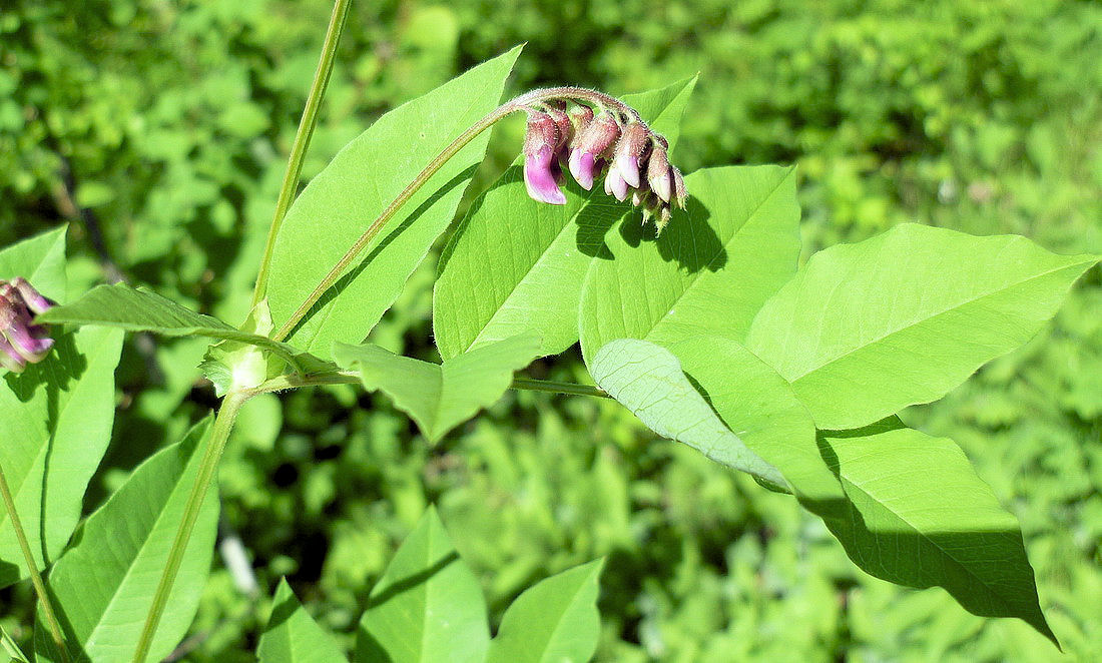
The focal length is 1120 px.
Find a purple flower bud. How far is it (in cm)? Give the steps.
Location: (541, 158)
Edge pixels: (538, 112), (544, 201)
Size in pixels = √((544 − 538)² + (201 − 112)²) = 89 px
Actual size ≈ 1.3 cm
Depth = focal length × actual size ÷ size in pixels = 1120 × 1.3 ÷ 89 = 16.4 cm
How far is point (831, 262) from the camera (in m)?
0.163
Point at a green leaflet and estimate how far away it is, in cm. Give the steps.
Location: (370, 197)
Edge pixels: (288, 341), (517, 47)
Size in pixels = √((517 − 288)² + (341 − 47)²) = 373 px
Actual size ≈ 5.6 cm
Depth = focal length × actual size ÷ size in pixels = 1120 × 5.6 ÷ 373 = 16.8 cm
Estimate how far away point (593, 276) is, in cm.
16.6
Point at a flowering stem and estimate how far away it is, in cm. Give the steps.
Location: (434, 166)
Edge pixels: (276, 335), (580, 87)
Size in pixels = √((580 − 276)² + (335 − 87)²) = 392 px
Actual size ≈ 5.6 cm
Depth = focal length × actual size ÷ size in pixels = 1120 × 5.6 ÷ 392 = 16.0 cm
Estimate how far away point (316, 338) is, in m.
0.168
